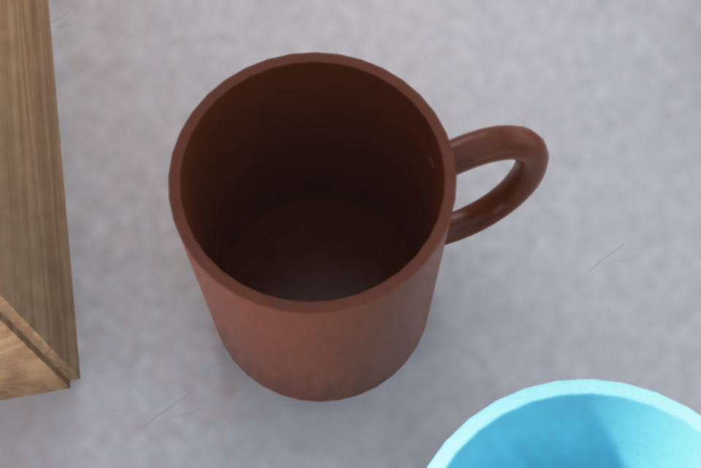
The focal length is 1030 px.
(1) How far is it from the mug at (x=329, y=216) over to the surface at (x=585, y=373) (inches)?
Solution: My estimate is 4.0 inches.
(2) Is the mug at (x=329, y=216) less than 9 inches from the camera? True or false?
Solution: False
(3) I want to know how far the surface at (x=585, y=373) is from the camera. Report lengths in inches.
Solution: Maybe 13.5 inches.
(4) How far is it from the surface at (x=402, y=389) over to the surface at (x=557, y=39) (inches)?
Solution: Roughly 5.9 inches.
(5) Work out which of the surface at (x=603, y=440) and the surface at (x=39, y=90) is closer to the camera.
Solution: The surface at (x=603, y=440) is nearer the lens.
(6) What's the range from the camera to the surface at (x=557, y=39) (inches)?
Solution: It's about 15.4 inches away.
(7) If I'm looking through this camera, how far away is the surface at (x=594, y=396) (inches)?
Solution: 8.9 inches or so.
